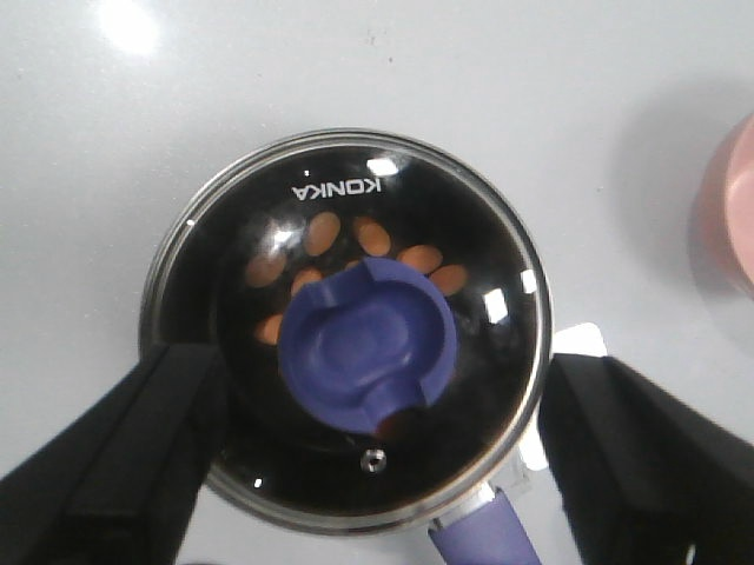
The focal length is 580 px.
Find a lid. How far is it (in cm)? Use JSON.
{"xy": [362, 279], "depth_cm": 19.4}
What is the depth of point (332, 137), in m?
0.245
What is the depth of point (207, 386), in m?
0.097
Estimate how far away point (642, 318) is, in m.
0.349
